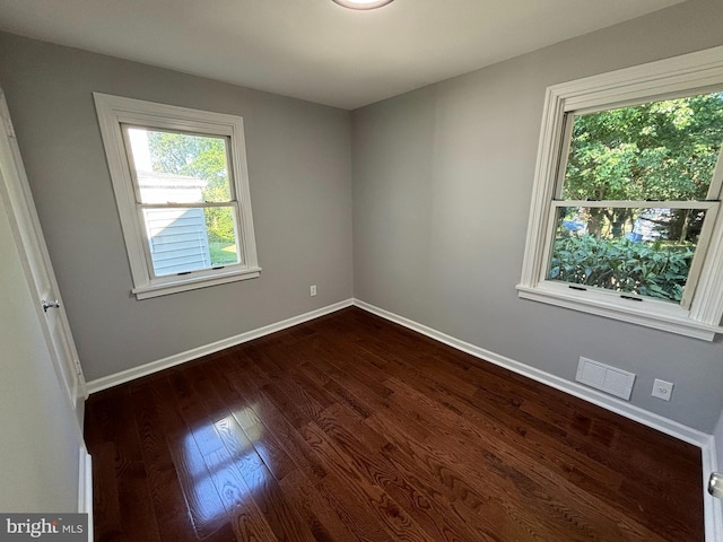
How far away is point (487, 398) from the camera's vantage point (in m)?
2.09

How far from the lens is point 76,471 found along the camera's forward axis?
134 cm

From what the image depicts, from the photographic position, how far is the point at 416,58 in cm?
202

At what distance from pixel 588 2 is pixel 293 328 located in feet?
10.6

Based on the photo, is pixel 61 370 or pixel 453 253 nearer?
pixel 61 370

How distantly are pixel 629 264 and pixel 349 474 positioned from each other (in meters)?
2.10

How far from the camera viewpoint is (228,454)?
165cm

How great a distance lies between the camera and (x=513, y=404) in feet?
6.61

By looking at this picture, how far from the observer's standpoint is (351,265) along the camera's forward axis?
3719 mm

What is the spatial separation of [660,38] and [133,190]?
3.32m

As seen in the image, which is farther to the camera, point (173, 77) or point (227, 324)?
point (227, 324)

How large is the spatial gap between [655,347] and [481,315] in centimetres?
106

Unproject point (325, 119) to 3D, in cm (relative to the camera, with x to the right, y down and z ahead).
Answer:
(-37, -160, 307)

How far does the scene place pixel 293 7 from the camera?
1.47 m

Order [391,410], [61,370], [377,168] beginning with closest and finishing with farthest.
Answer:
[61,370], [391,410], [377,168]

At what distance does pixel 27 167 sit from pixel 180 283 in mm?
1104

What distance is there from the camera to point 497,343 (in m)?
2.45

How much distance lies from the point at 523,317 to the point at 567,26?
185 cm

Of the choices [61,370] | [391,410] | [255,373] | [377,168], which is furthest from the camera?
[377,168]

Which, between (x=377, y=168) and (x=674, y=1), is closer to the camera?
(x=674, y=1)

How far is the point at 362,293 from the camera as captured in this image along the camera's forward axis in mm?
3693

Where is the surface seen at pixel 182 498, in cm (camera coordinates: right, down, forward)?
(-86, 110, 141)

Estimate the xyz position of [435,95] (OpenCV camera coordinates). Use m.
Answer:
(0.63, -1.49, 2.47)
